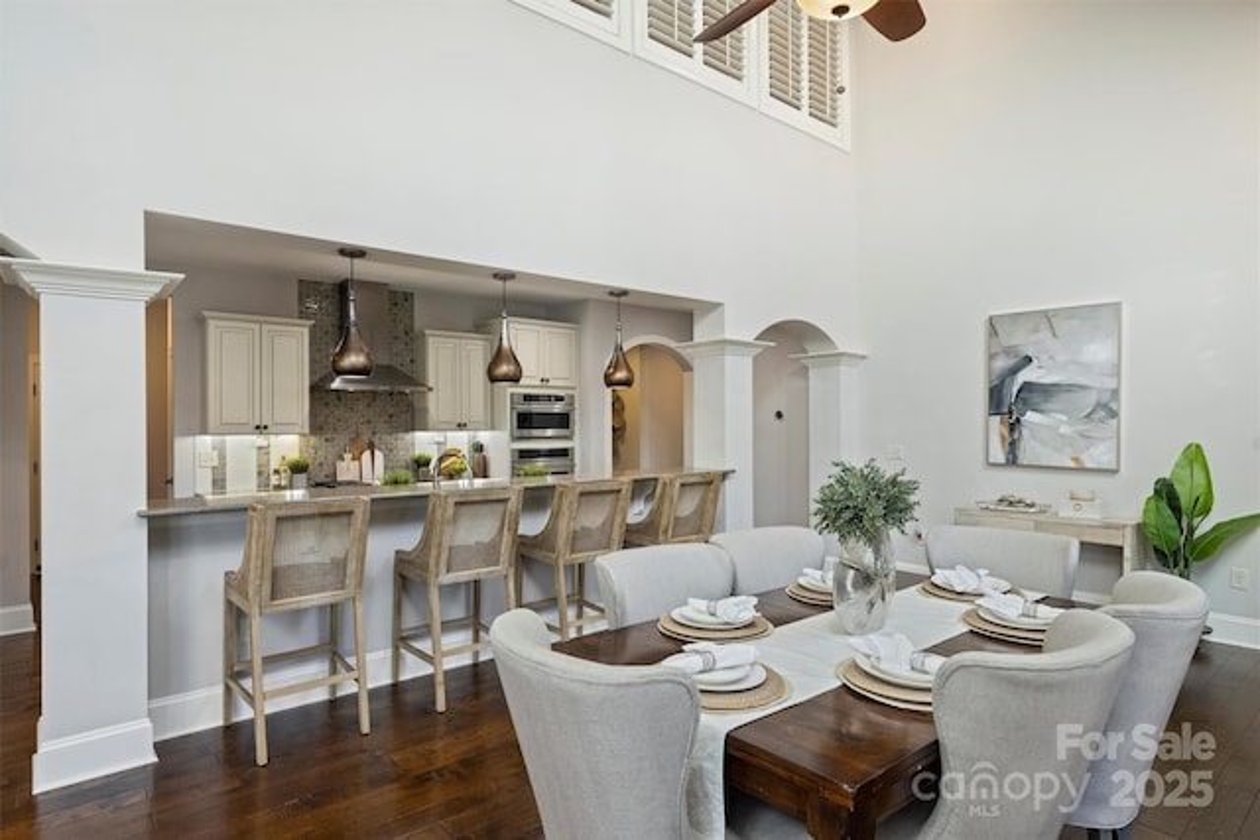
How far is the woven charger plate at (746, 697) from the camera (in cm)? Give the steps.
Edges: (704, 710), (786, 679)
Actual span ≈ 20.5 cm
Span in the image = sqrt((786 - 704)^2 + (710 - 679)^2) = 88 px
Focal length ≈ 710 px
Distance from the camera = focal length * actual span / span in the image = 710 * 20.5 / 88 = 165.4 cm
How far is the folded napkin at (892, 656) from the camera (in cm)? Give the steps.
Edges: (852, 639), (937, 670)
Actual span ≈ 23.3 cm
Span in the image = sqrt((937 - 852)^2 + (670 - 639)^2) = 90 px
Distance from the camera = focal length * actual span / span in the image = 710 * 23.3 / 90 = 183.8 cm
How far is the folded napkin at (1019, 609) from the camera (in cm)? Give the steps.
Edges: (978, 599), (1057, 616)
Actual span ≈ 26.0 cm
Span in the image = sqrt((1057 - 978)^2 + (616 - 599)^2) = 81 px
Distance from the camera = focal length * actual span / span in the image = 710 * 26.0 / 81 = 227.9 cm
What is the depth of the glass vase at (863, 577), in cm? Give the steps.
Edges: (863, 540), (863, 635)
Actual span ≈ 28.9 cm
Span in the image = 635 - 540 = 95 px
Distance from the camera = focal length * actual span / span in the image = 710 * 28.9 / 95 = 216.0 cm
